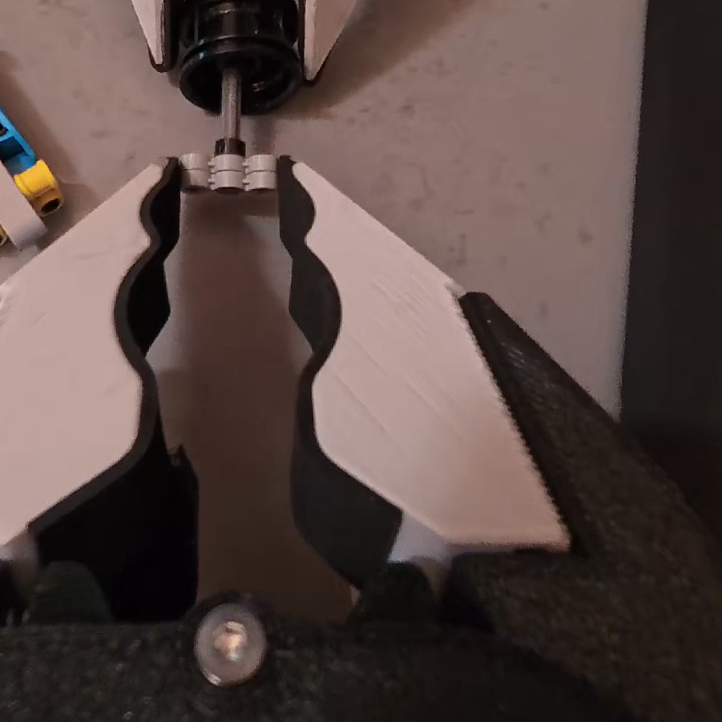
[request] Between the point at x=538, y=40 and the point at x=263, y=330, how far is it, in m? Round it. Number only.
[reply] 0.12
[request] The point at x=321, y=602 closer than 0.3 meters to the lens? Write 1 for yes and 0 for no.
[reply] 1
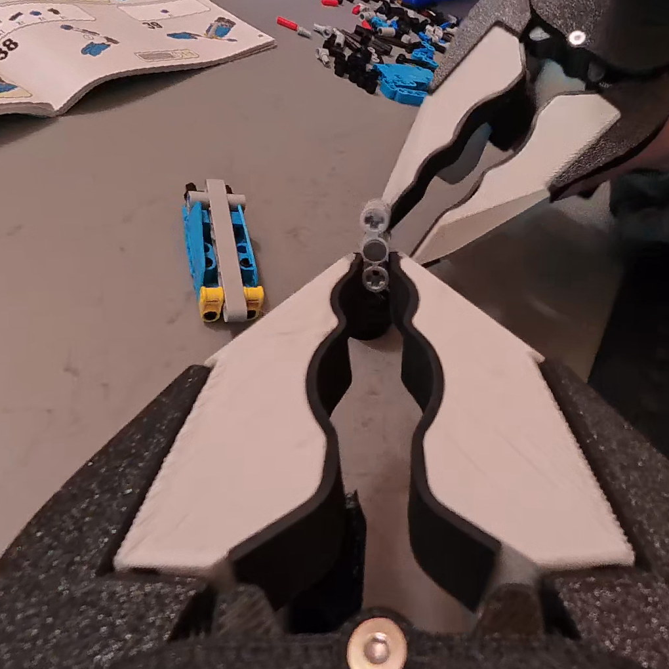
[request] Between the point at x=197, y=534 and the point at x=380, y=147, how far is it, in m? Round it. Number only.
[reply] 0.32
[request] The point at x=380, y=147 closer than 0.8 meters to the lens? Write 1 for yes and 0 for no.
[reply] 1
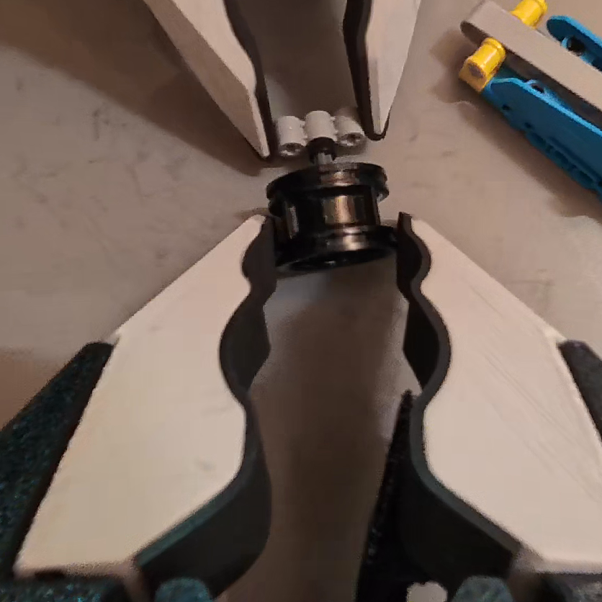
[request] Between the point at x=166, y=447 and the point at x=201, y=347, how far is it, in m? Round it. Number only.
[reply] 0.02
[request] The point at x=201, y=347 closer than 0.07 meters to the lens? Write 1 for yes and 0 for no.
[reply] 0
